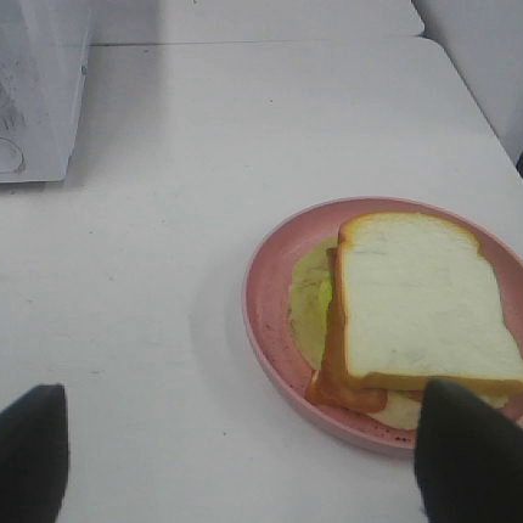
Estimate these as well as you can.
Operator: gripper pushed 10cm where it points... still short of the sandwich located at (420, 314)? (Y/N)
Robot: Y
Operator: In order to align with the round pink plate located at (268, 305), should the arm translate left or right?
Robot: right
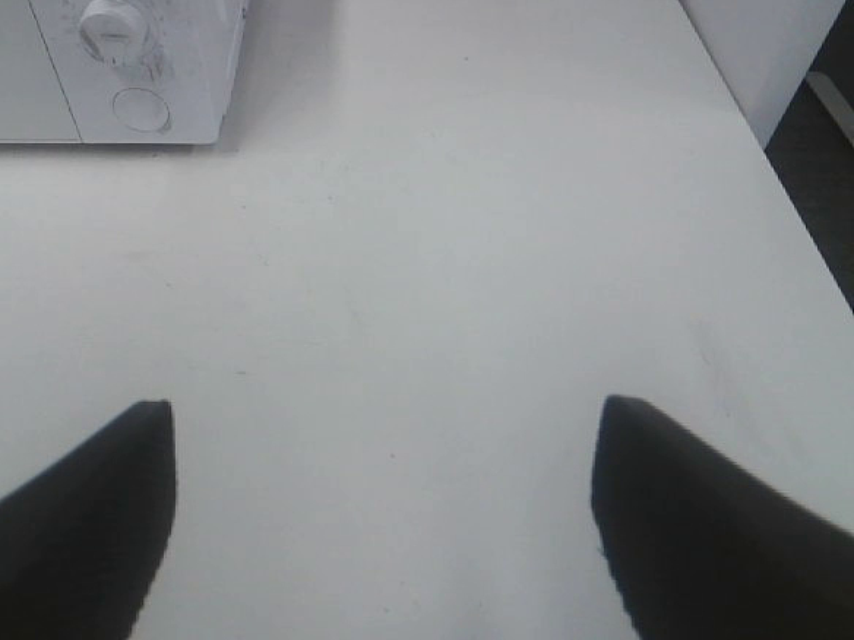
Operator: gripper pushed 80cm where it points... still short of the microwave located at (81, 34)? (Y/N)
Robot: N
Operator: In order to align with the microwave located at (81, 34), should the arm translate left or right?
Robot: left
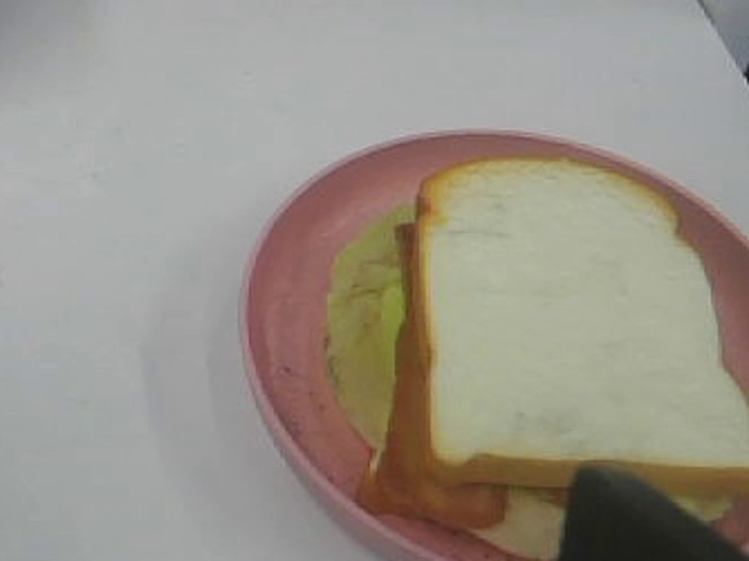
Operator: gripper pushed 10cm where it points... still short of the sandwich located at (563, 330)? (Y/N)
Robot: Y
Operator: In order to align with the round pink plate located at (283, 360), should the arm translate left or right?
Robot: right
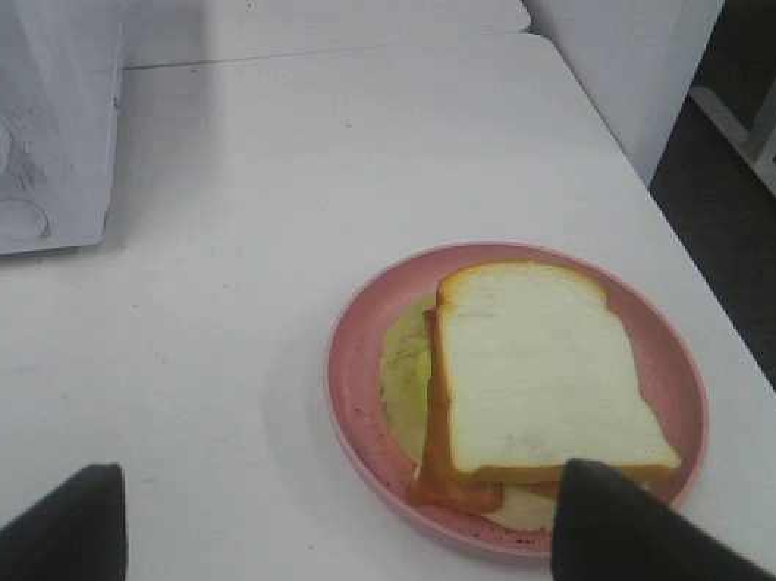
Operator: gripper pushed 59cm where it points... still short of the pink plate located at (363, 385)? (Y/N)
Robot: N
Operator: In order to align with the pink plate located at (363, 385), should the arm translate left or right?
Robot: right
